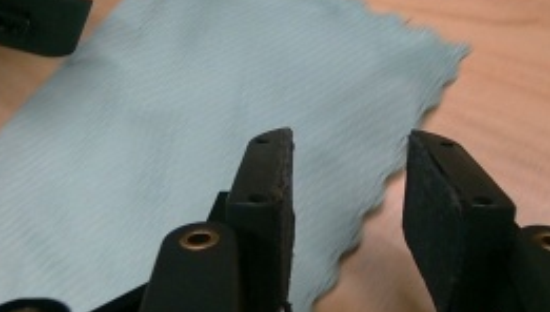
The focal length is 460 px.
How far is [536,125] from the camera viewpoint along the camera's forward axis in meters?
0.13

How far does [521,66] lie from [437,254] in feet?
0.31

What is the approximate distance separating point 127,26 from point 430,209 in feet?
0.52

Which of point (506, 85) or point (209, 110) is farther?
point (209, 110)

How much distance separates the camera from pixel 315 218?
13.4 cm

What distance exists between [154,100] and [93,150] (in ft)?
0.09

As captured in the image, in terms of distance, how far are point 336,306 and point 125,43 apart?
0.441ft

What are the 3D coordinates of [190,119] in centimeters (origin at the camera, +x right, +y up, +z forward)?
(-2.9, 1.3, 16.3)

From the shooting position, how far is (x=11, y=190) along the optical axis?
16.5 cm

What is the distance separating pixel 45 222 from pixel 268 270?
0.358 feet

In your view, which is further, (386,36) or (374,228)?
(386,36)

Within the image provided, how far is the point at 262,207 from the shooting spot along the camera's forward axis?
0.07 metres

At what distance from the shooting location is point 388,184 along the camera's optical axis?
135 millimetres

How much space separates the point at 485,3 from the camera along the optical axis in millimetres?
161

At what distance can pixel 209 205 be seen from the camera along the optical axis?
0.14 meters

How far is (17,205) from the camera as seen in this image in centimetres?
16.1

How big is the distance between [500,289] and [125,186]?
0.12m

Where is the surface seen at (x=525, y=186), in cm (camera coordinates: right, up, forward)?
(7.1, -0.9, 12.4)

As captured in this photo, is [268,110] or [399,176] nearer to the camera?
[399,176]

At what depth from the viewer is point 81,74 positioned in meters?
0.19

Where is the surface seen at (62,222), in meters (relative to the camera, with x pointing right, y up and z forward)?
(-0.068, -0.021, 0.153)
